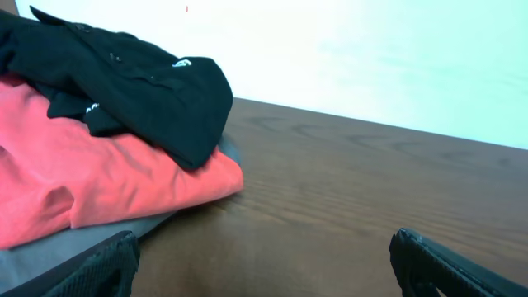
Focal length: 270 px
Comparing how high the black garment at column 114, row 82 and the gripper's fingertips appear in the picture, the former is higher.
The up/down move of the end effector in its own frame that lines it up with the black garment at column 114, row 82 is 2.3 centimetres up.
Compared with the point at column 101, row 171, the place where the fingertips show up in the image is lower.
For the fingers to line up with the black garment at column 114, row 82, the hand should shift 13.0 centimetres to the left.
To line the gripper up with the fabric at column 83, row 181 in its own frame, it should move 12.6 centimetres to the left and 2.9 centimetres down.
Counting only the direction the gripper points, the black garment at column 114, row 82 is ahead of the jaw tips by 15.9 centimetres.
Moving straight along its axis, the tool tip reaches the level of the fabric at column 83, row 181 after 8.4 centimetres.
